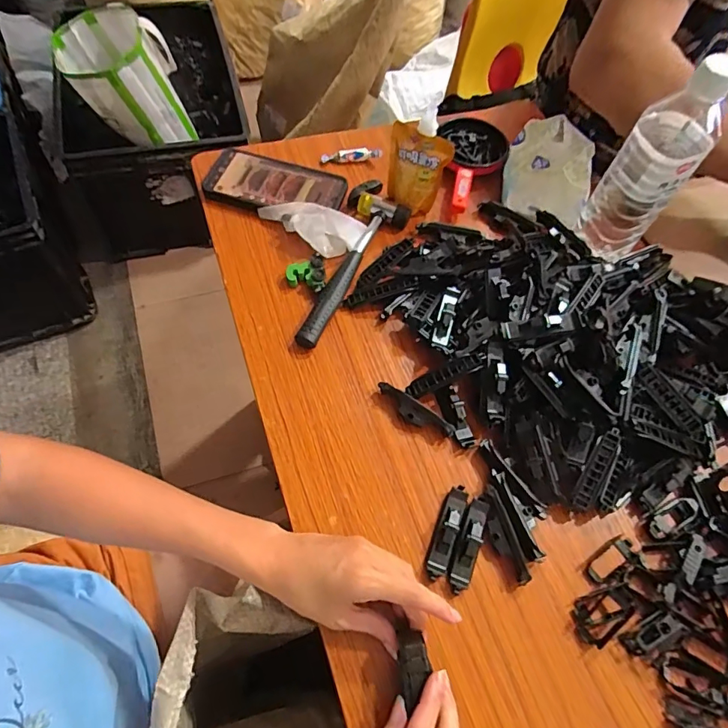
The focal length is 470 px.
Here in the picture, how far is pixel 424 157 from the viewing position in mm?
530

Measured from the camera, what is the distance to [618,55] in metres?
0.525

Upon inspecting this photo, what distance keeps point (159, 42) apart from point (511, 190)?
3.018ft

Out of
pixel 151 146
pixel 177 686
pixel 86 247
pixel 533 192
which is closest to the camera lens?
pixel 177 686

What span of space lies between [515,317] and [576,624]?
267mm

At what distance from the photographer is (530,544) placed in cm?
39.1

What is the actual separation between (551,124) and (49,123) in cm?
159.2

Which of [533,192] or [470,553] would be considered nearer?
[470,553]

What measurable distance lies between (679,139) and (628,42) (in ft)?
0.408

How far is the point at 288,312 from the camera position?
1.653 feet

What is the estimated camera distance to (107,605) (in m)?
0.444

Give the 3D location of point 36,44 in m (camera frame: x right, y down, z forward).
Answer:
(-1.038, -1.000, 1.524)

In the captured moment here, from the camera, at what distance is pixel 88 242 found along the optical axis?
1.275 metres

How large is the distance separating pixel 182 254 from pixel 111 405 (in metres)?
0.481

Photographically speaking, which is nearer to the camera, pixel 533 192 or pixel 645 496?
pixel 645 496

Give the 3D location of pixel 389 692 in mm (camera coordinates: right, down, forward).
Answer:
(18, 243, 332)

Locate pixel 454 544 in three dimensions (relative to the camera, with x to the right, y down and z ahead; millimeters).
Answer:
(74, 151, 383)

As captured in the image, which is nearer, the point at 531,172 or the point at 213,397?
the point at 531,172

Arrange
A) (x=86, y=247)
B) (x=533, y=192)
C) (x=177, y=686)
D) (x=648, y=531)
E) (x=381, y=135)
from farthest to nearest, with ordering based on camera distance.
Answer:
(x=86, y=247), (x=381, y=135), (x=533, y=192), (x=648, y=531), (x=177, y=686)

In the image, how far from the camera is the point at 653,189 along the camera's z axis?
47.2 cm

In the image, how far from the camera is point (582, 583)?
0.387 meters

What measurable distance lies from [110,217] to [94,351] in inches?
13.81

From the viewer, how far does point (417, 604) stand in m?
0.314
